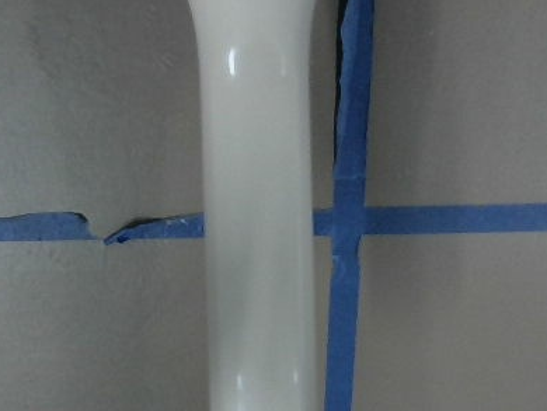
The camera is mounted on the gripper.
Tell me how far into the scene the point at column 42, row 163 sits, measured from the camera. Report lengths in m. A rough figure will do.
0.20m.
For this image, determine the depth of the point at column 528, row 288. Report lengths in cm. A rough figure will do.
22cm.
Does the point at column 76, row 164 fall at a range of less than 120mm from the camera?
No.
